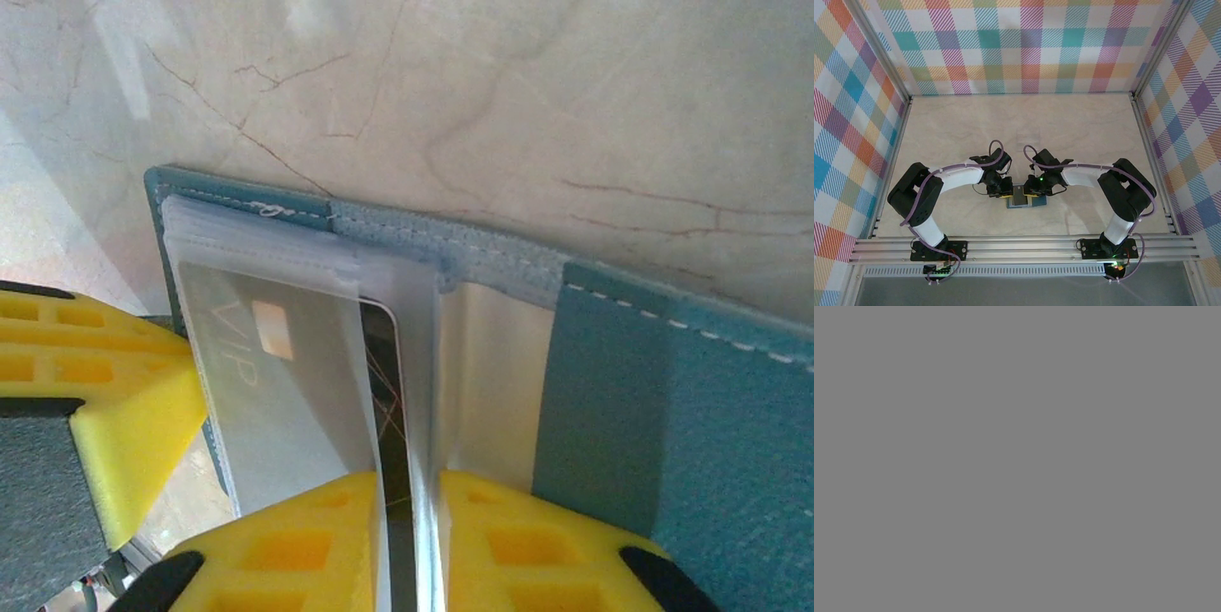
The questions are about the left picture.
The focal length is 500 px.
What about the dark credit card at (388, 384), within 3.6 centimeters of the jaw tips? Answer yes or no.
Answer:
yes
